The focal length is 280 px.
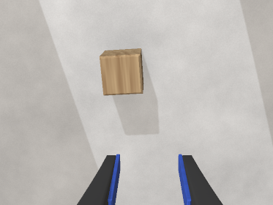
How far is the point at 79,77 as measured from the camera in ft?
0.778

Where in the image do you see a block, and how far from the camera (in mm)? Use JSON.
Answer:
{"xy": [121, 72], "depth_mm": 203}

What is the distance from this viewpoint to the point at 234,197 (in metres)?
0.272

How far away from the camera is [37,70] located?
0.237 metres

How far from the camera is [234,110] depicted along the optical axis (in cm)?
24.2

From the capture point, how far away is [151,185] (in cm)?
27.1

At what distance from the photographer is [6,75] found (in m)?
0.239
